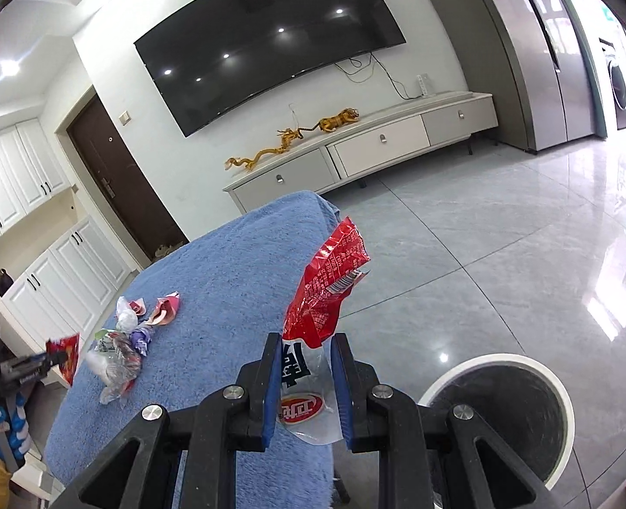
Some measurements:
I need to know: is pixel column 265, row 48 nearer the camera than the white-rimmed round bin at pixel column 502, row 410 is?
No

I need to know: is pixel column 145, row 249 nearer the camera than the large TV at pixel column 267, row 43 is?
No

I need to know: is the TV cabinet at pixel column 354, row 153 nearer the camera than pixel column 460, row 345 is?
No

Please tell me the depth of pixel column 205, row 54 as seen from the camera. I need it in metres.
About 1.204 metres

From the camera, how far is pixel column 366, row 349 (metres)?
About 0.726 metres

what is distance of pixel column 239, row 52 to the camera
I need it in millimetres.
About 1231 millimetres

